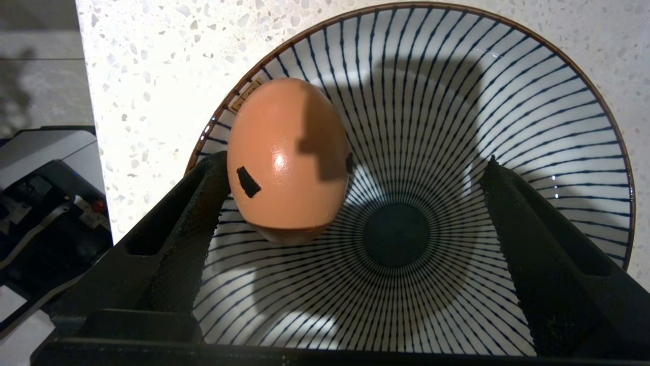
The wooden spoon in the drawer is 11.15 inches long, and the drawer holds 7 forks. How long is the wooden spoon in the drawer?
The wooden spoon is 11.15 inches long.

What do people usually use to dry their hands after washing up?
A towel

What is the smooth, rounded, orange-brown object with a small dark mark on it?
An egg

The striped plate seen at (507, 101) is how far from the spot at (625, 235)?
A straight line from the spot at (625, 235) to the striped plate seen at (507, 101) would be 68 millimetres long.

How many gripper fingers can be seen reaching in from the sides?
Two fingers

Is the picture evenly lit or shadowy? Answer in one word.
Shadowy

Less than 60 millimetres between the lens and the striped plate seen at (507, 101)? Answer yes or no.
no

